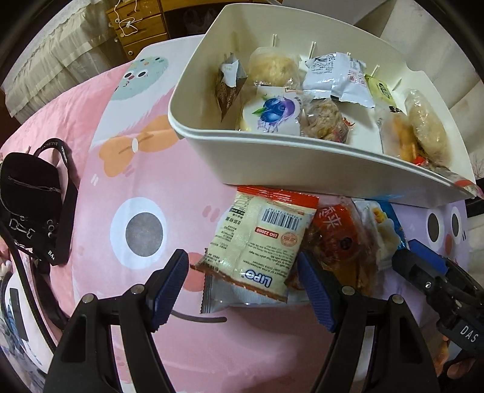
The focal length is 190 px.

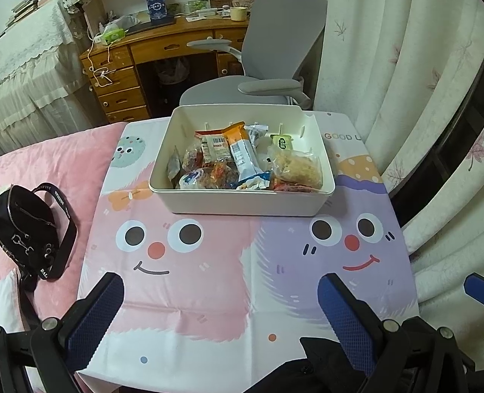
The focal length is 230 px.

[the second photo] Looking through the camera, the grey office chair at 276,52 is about 819 millimetres away.
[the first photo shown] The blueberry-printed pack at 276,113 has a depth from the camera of 124 millimetres.
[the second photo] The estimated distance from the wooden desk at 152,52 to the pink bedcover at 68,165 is 818 millimetres.
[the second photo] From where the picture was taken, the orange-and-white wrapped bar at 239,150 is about 457 millimetres away.
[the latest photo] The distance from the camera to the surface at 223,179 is 435 millimetres.
